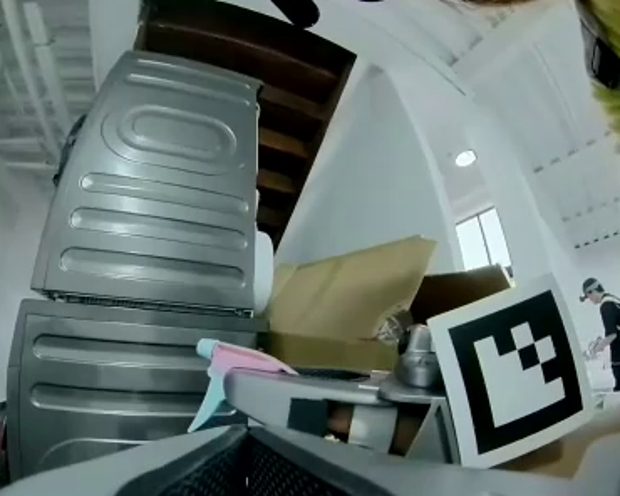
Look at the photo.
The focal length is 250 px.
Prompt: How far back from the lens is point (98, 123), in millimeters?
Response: Approximately 470 mm.

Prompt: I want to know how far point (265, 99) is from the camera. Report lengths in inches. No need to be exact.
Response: Close to 57 in.

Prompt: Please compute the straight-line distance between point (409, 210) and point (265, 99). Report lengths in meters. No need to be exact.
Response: The distance is about 1.02 m.

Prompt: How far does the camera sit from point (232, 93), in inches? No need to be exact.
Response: 29 in or so.

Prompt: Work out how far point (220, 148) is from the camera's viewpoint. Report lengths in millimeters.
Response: It's about 636 mm away.

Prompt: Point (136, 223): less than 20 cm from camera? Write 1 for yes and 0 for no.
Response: 0

